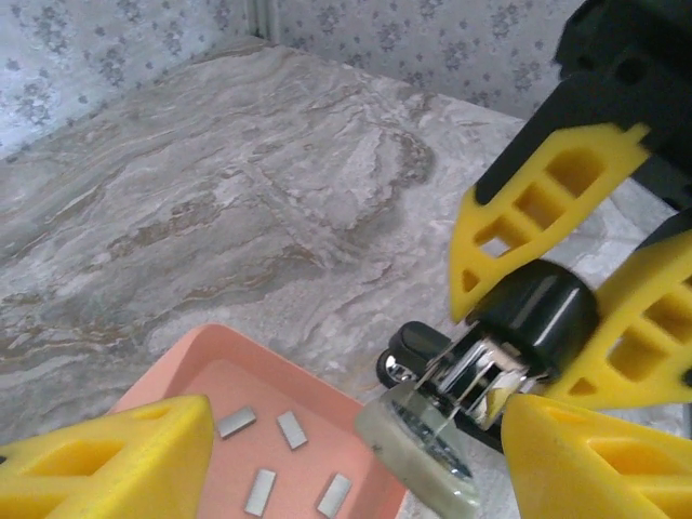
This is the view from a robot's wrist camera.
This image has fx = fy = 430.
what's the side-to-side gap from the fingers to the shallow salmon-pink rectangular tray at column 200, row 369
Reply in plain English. The lateral move that lines the hand up with the shallow salmon-pink rectangular tray at column 200, row 369 is 12.0 centimeters left.
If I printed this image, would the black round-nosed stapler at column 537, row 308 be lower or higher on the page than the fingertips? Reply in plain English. In the image, the black round-nosed stapler at column 537, row 308 appears higher than the fingertips.
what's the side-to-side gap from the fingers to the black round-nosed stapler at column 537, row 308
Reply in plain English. The lateral move that lines the hand up with the black round-nosed stapler at column 537, row 308 is 4.4 centimeters right.
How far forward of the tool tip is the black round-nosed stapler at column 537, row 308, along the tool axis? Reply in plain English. In the pointing direction, the distance still to close between the jaws and the black round-nosed stapler at column 537, row 308 is 1.9 centimeters.
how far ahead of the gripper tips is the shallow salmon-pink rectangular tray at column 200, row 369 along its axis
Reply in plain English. The forward distance from the fingertips along the gripper's pointing direction to the shallow salmon-pink rectangular tray at column 200, row 369 is 18.8 centimeters.
